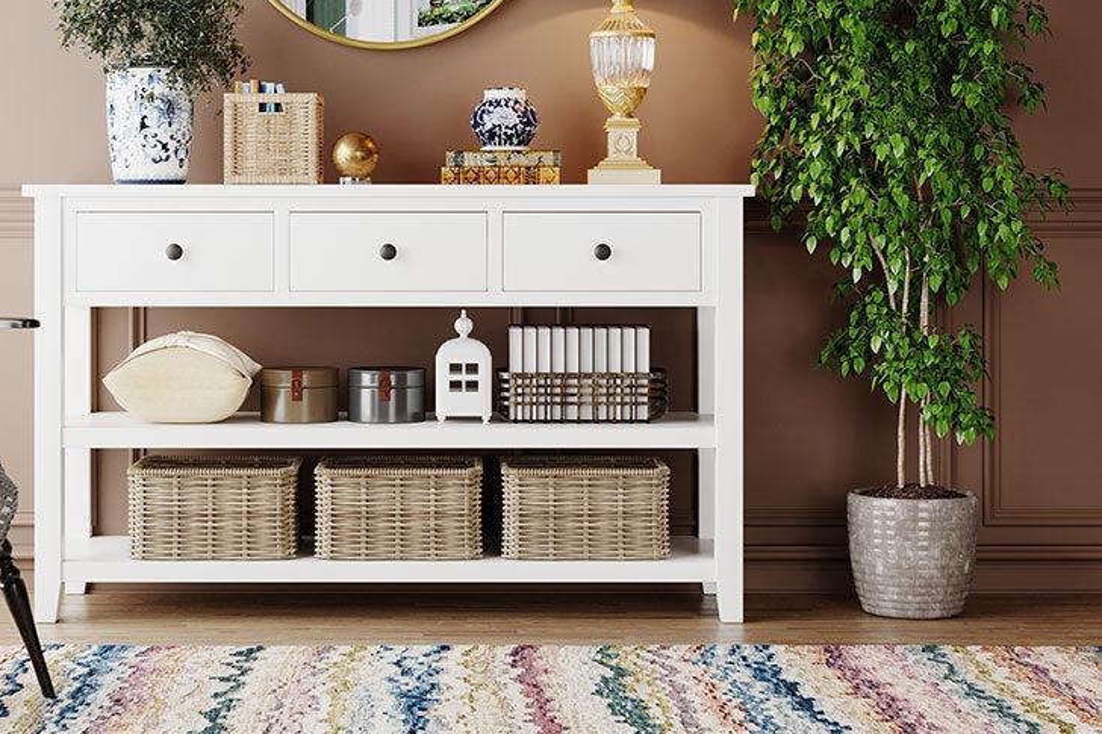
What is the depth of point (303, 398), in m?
3.062
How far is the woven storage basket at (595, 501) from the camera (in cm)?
302.9
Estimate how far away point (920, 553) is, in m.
3.074
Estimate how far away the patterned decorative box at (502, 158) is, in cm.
311.1
